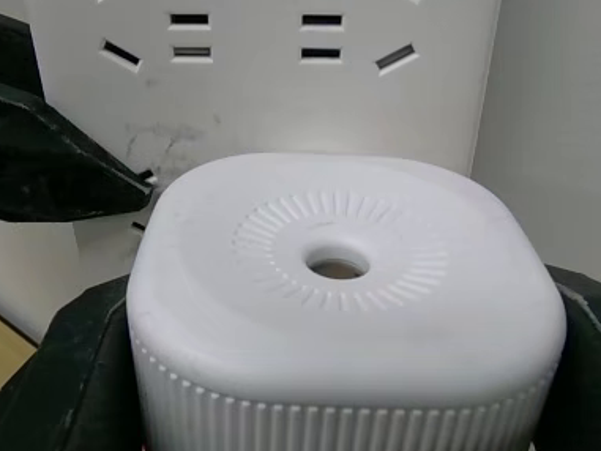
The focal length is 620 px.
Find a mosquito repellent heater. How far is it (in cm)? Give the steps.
Pixel: (339, 317)
Opposite edges: (134, 367), (552, 379)
Span in pixels = √((552 - 134)² + (379 - 367)²) = 418 px
Actual span ≈ 5.0 cm
Distance from the camera = focal length · actual span / span in pixels = 620 · 5.0 / 418 = 7.4 cm
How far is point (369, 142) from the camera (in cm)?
11.1
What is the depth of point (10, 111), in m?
0.112
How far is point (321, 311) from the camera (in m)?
0.073
